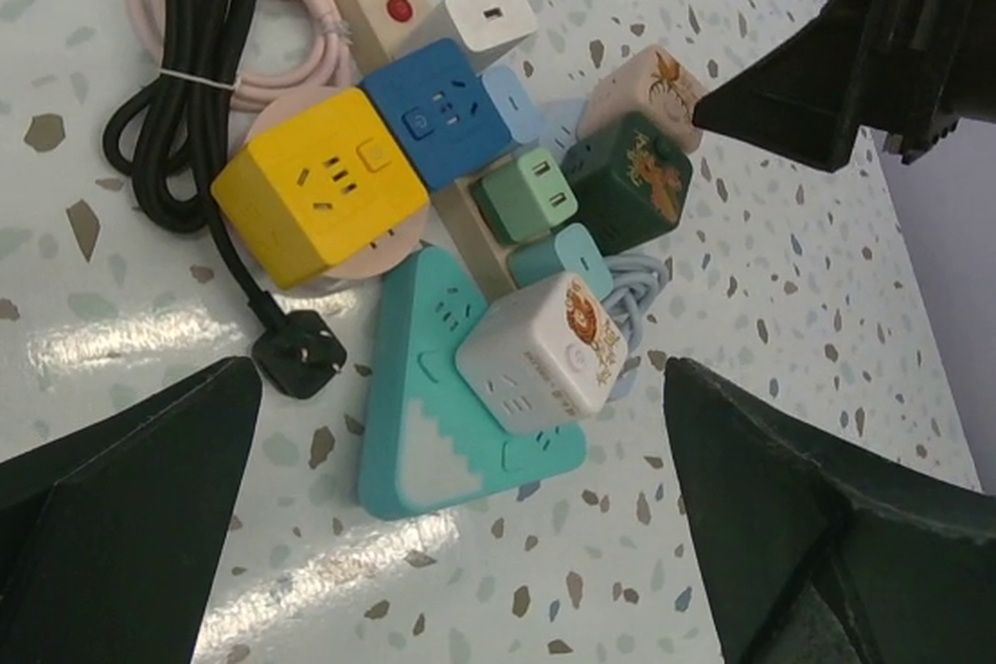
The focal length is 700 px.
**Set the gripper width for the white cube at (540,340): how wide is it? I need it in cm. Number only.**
7.5

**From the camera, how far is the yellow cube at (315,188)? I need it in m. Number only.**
0.277

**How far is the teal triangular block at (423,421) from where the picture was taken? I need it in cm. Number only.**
32.8

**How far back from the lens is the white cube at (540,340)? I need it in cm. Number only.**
31.5

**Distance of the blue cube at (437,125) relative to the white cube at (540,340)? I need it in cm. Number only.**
10.7

